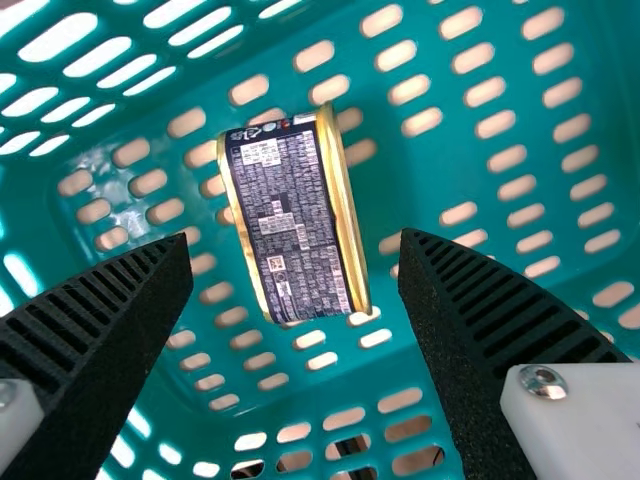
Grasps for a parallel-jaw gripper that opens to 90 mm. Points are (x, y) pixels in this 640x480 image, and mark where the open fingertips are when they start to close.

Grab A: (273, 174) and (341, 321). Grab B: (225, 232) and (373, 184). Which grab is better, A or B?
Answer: B

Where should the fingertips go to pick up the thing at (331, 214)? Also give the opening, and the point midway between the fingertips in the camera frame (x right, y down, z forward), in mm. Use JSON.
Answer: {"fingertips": [[226, 230], [374, 197]], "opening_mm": 75, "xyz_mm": [-10, -10, 194]}

